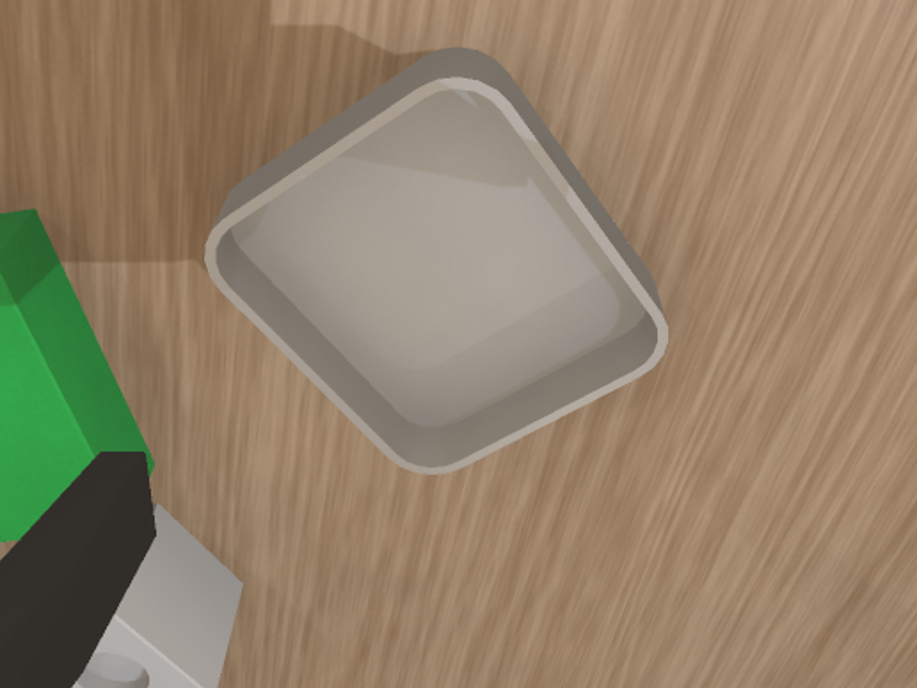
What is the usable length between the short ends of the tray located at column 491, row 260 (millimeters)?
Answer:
Roughly 69 mm
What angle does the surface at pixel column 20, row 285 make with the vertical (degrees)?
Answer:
Roughly 0 degrees
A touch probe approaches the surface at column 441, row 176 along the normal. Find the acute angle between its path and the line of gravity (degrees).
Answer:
Roughly 0 degrees
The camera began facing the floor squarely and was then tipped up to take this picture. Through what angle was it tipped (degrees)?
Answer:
Roughly 37 degrees
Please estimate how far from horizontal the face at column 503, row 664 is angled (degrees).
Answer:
Roughly 0 degrees
